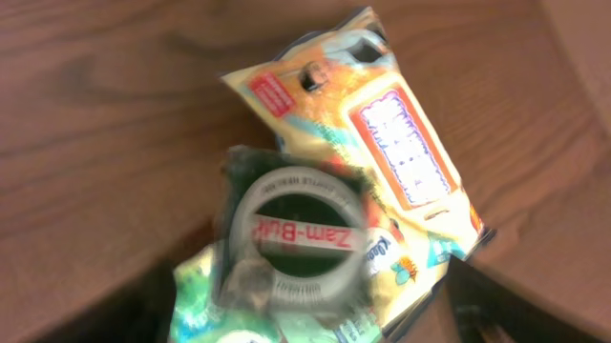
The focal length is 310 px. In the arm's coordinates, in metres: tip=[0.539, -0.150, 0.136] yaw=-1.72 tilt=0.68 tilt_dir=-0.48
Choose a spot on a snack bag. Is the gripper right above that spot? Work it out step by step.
Snack bag: pixel (329, 94)
Spot straight below the gripper: (254, 255)
Error right in the image: about 0.040 m
Error up in the image: about 0.108 m
Image right, in the arm's axes = (cos(yaw), sin(yaw)) = (cos(-1.72), sin(-1.72)) = (-0.149, -0.989)
Image up, in the arm's axes = (-sin(yaw), cos(yaw)) = (0.989, -0.149)
Move = error right * image right + error up * image up = 0.040 * (-0.149, -0.989) + 0.108 * (0.989, -0.149) = (0.101, -0.056) m
Goal = tip + move = (0.539, -0.150) + (0.101, -0.056) = (0.640, -0.206) m
Length of the move = sqrt(0.101^2 + (-0.056)^2) = 0.115 m
Lined up (within 0.02 m)? 0.115 >= 0.02, so no
